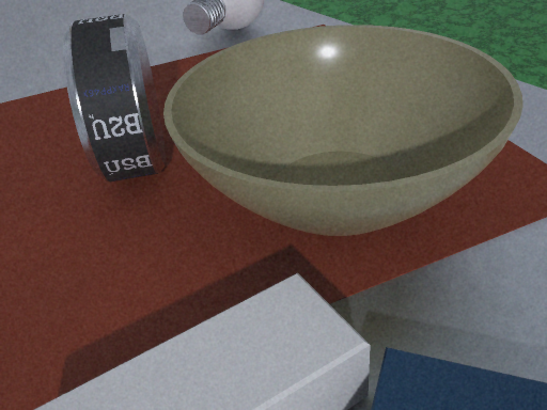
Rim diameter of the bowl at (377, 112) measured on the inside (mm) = 147
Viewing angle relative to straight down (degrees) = 52
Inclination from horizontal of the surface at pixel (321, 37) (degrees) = 75
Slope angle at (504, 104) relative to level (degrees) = 72
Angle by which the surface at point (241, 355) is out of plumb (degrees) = 90
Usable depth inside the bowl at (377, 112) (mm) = 55
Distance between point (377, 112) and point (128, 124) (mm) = 132
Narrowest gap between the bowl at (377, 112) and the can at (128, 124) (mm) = 13
